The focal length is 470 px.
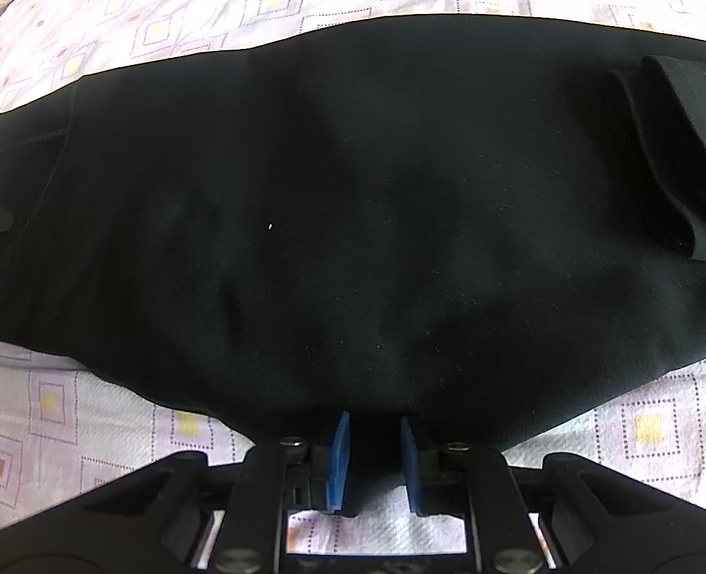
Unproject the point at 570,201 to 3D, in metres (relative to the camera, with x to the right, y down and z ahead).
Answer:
(0.077, -0.031, 0.154)

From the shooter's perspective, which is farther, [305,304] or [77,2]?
[77,2]

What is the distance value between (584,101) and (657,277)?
0.08m

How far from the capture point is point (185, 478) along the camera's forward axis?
0.08m

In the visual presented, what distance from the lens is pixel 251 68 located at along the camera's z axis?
0.21 meters

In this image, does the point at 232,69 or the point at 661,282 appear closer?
the point at 661,282

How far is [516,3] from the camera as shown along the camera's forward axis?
213 millimetres

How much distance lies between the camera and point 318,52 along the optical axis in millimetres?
201

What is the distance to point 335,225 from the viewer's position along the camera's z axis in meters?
0.17

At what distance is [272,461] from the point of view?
0.09 meters

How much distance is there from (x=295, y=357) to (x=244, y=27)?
20.9cm

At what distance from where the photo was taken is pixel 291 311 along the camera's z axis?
6.45 inches

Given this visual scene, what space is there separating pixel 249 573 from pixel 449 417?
94mm

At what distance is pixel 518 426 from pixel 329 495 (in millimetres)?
68

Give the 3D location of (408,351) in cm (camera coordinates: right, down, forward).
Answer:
(1.8, 2.1, 15.2)

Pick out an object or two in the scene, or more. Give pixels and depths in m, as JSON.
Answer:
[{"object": "lilac bedsheet", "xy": [654, 428], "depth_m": 0.134}]

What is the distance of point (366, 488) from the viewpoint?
13.6cm

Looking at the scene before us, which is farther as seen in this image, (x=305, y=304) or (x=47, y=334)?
(x=47, y=334)
